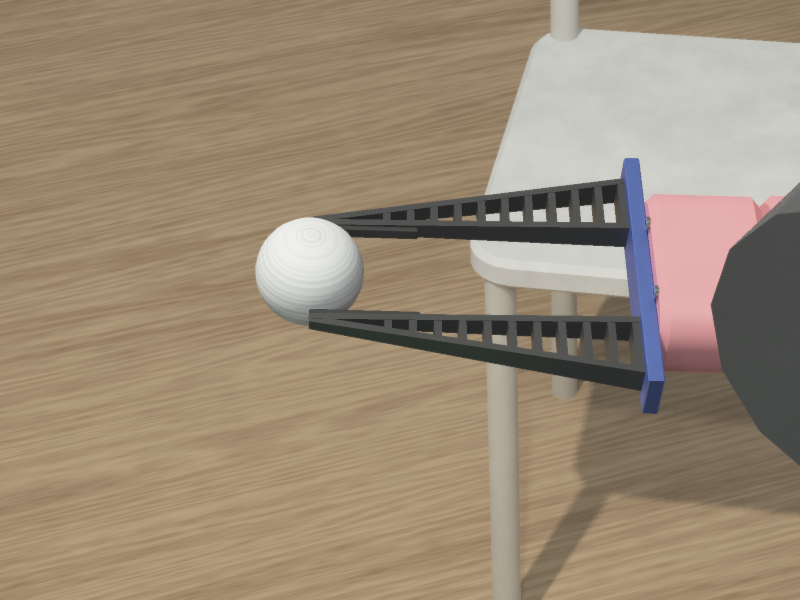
1. Is the ball located at (308,269) located more distant from the camera compared to the surface at (272,425)? Yes or no?
no
2. The surface at (241,5) or the surface at (162,557): which one is nearer the camera? Answer in a sentence.
The nearer one is the surface at (162,557).
3. Work out how far the surface at (717,16) is from the camera's viewpoint. (in meters) Answer in a sentence.
It's roughly 3.22 m from the lens.
4. Is the surface at (702,381) or the surface at (749,226) the nearer one? Tell me briefly.
Closer: the surface at (749,226)
